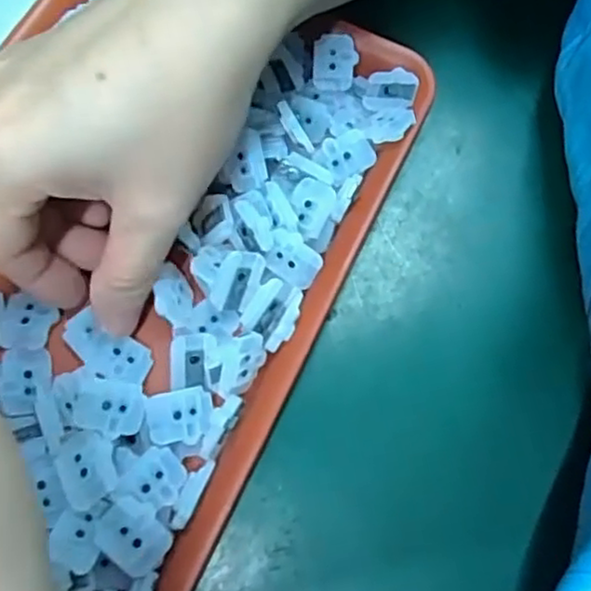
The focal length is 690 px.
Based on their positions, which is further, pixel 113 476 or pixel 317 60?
pixel 317 60

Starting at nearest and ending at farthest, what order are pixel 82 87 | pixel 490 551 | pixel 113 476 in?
pixel 82 87
pixel 113 476
pixel 490 551

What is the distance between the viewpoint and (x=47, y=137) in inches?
7.12

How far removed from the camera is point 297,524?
254 millimetres

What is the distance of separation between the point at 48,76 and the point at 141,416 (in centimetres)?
11.0

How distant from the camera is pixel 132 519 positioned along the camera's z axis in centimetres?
21.7

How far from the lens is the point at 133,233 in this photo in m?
0.208

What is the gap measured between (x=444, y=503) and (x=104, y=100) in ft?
0.581

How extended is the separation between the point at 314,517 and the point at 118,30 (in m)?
0.176

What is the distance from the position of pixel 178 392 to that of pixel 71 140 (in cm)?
9.2

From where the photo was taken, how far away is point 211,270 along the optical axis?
240 millimetres

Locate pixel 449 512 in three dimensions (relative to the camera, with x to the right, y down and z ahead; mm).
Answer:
(54, 74, 251)

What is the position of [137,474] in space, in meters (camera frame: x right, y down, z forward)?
(-0.049, 0.054, 0.223)

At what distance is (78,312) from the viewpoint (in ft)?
0.802

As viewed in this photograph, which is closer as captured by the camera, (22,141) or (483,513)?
(22,141)

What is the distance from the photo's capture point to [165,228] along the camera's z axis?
206 millimetres

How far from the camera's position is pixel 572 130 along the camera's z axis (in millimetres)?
244

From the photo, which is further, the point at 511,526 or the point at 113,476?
the point at 511,526

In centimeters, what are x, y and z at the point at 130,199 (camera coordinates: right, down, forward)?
(-4.7, -2.8, 19.7)

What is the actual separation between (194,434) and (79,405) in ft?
0.123

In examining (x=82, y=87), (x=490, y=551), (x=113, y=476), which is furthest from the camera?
(x=490, y=551)

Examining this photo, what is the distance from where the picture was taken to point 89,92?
0.179m
